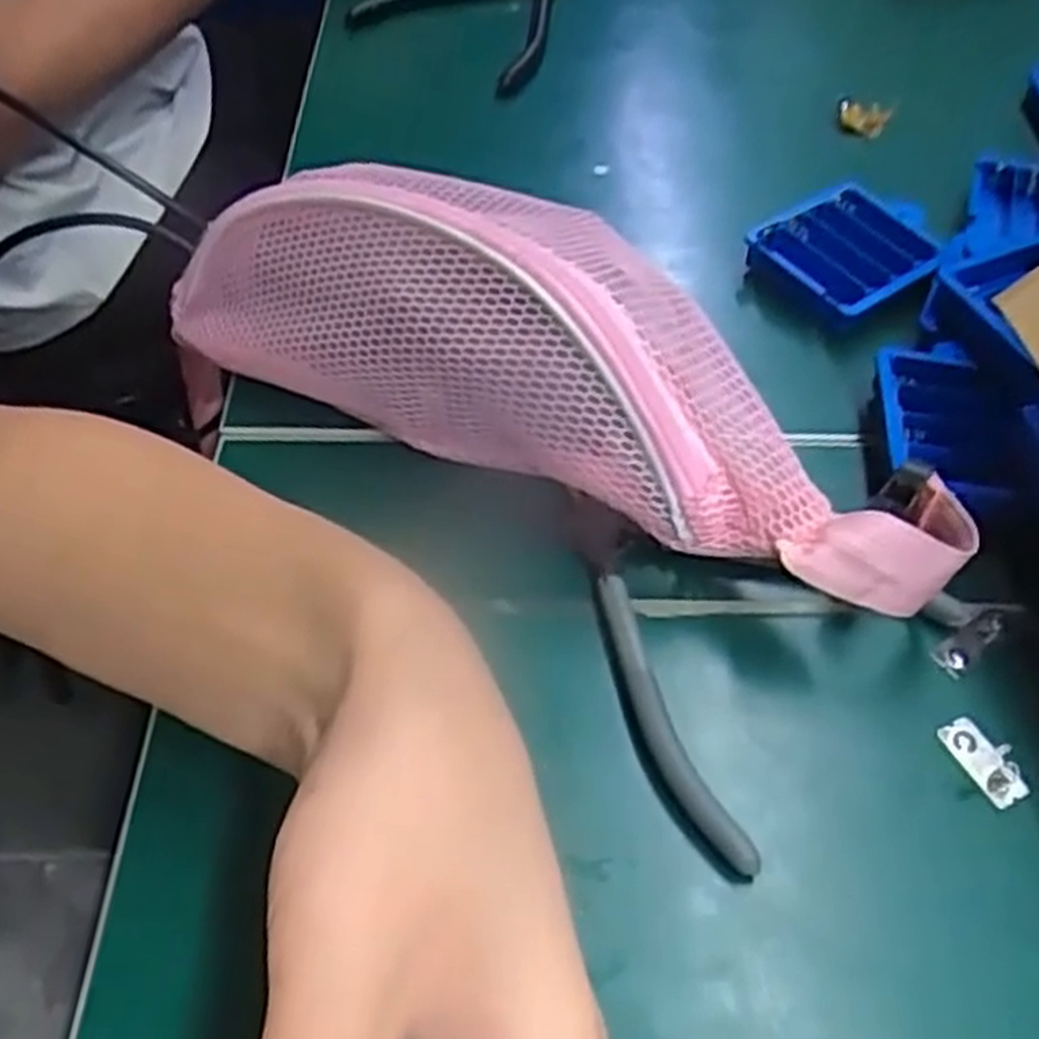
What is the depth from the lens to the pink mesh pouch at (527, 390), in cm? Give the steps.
Opposite edges: (170, 297), (975, 524)
Real size parallel to the image plane ≈ 29.4 cm
Apparent size = sqrt((975 - 170)^2 + (524 - 297)^2) = 836 px
Focal length ≈ 1020 px
Depth = focal length * real size / apparent size = 1020 * 29.4 / 836 = 35.9 cm
